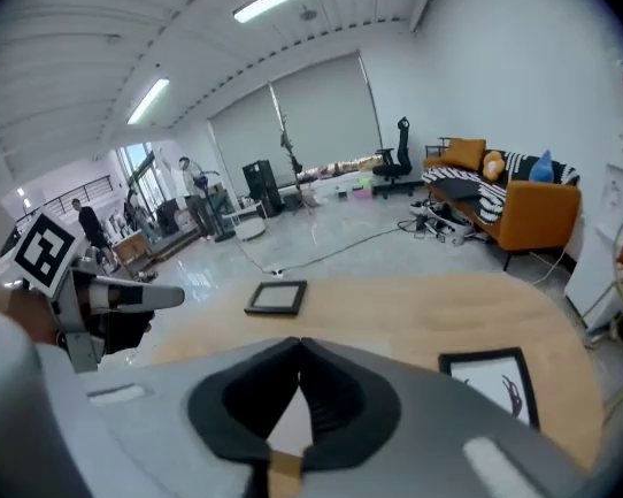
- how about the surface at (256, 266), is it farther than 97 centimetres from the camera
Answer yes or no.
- Yes
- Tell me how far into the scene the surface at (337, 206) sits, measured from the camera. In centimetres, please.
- 310.9 centimetres
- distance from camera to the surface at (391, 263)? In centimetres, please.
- 136.2 centimetres
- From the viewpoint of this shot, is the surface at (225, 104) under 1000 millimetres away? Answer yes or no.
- No
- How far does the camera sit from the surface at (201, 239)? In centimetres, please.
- 377.7 centimetres
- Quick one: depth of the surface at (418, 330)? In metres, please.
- 0.304 metres
